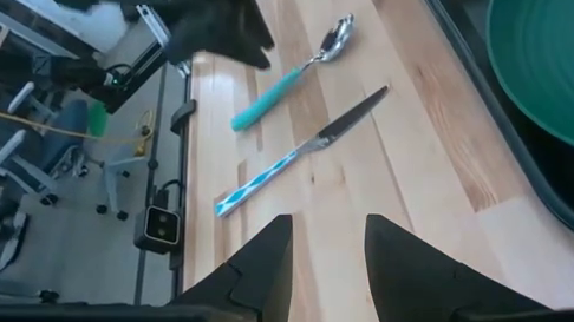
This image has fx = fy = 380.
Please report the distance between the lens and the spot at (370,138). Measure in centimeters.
34.4

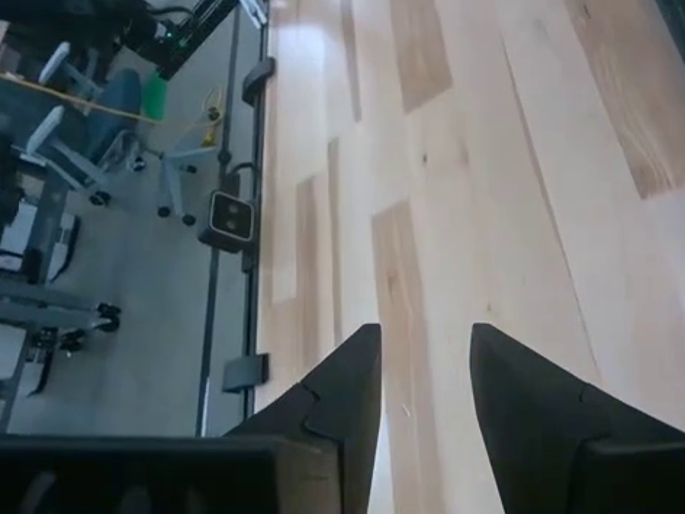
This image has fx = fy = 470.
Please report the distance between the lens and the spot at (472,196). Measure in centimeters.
30.2

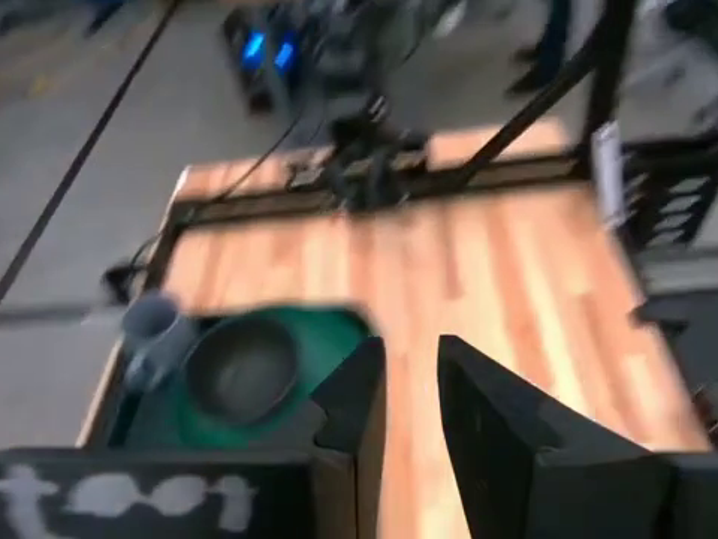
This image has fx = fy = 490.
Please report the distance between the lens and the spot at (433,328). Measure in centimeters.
68.2

